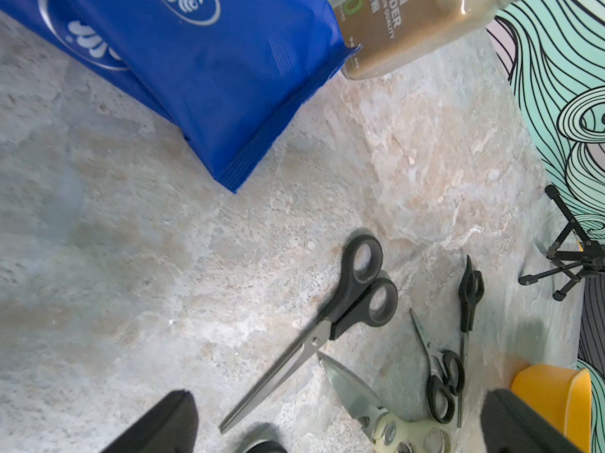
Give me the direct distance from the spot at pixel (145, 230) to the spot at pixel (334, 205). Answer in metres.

0.107

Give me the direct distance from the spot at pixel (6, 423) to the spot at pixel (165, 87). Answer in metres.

0.121

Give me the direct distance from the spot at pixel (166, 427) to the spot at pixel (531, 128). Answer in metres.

0.593

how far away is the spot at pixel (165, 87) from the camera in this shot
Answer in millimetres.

117

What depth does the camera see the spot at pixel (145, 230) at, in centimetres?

13.8

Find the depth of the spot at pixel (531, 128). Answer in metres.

0.458

